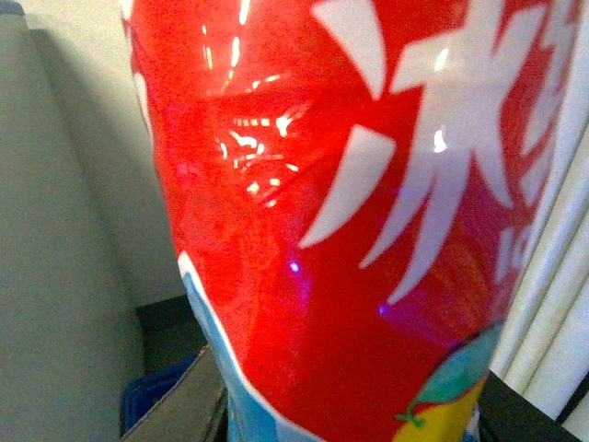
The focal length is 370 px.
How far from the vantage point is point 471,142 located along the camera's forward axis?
2.15 inches

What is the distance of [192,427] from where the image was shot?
0.059m

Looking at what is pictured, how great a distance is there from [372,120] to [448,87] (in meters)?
0.012

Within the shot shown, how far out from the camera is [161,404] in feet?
0.209

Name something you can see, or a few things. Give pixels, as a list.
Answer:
- red-labelled drink bottle (350,212)

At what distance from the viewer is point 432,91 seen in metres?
0.051

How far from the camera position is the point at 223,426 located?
0.066 metres

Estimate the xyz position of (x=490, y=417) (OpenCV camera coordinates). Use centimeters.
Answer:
(3.4, 3.3, 6.3)

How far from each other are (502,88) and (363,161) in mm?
26

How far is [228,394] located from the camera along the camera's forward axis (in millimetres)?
67

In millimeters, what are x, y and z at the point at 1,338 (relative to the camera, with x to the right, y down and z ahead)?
(-248, 95, 306)

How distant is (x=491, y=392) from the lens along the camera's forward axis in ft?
0.224

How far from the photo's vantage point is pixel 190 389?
6.7 centimetres
